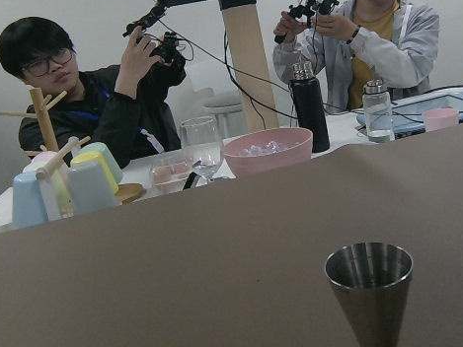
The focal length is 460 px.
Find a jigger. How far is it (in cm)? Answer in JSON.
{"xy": [368, 273], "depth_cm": 26.6}
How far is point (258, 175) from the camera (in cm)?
75.8
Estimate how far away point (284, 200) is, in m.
0.640
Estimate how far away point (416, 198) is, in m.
0.574
